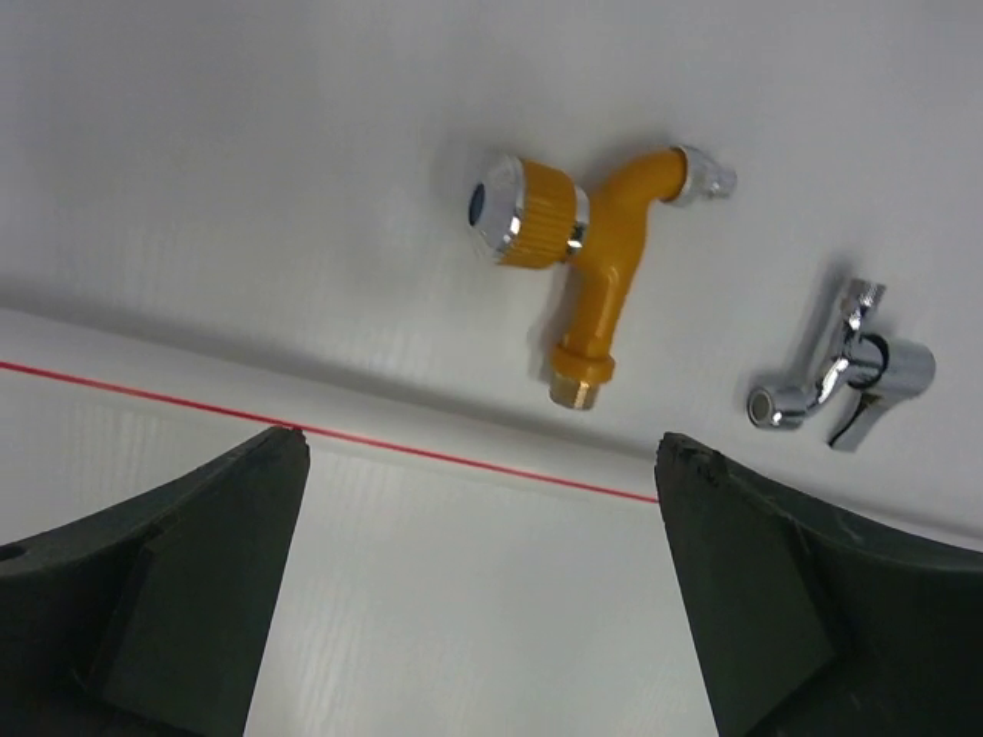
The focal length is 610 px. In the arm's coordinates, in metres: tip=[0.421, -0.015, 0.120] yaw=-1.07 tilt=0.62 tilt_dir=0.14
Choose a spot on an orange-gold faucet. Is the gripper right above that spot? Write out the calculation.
Orange-gold faucet: pixel (538, 221)
Going straight down, the gripper lands at: (419, 342)
Offset right in the picture ~ 0.036 m
Offset up in the picture ~ 0.050 m
Picture right, in the arm's axes = (cos(yaw), sin(yaw)) = (cos(-1.07), sin(-1.07)) = (0.480, -0.877)
Picture up, in the arm's axes = (-sin(yaw), cos(yaw)) = (0.877, 0.480)
Move = offset right * picture right + offset up * picture up = 0.036 * (0.480, -0.877) + 0.050 * (0.877, 0.480) = (0.061, -0.008) m
New position = tip + move = (0.421, -0.015) + (0.061, -0.008) = (0.482, -0.023) m
Length of the move = sqrt(0.061**2 + (-0.008)**2) = 0.062 m
Lined up (within 0.02 m)? 0.062 >= 0.02, so no
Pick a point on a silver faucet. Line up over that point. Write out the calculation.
Silver faucet: pixel (888, 369)
Going straight down, the gripper lands at: (419, 342)
Offset right in the picture ~ 0.218 m
Offset up in the picture ~ -0.020 m
Picture right, in the arm's axes = (cos(yaw), sin(yaw)) = (cos(-1.07), sin(-1.07)) = (0.480, -0.877)
Picture up, in the arm's axes = (-sin(yaw), cos(yaw)) = (0.877, 0.480)
Move = offset right * picture right + offset up * picture up = 0.218 * (0.480, -0.877) + (-0.020) * (0.877, 0.480) = (0.087, -0.201) m
New position = tip + move = (0.421, -0.015) + (0.087, -0.201) = (0.508, -0.216) m
Length of the move = sqrt(0.087**2 + (-0.201)**2) = 0.219 m
Lined up before the move (within 0.02 m)? 0.219 >= 0.02, so no
